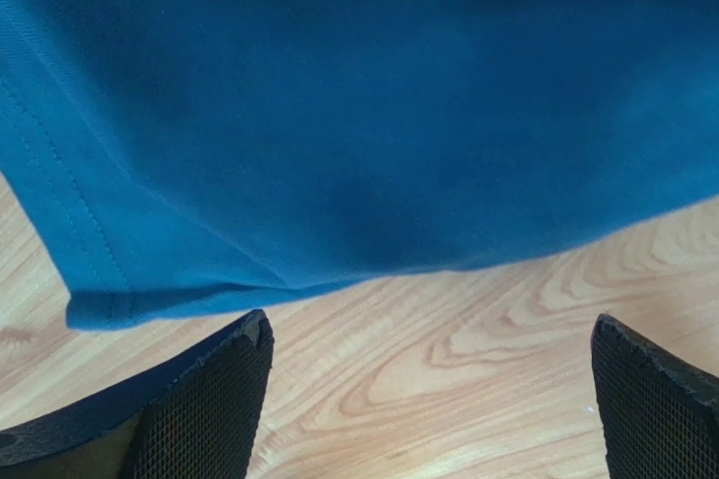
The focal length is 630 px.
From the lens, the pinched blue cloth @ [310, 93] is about 0.142 m away.
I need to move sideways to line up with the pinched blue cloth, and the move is 0.027 m left.
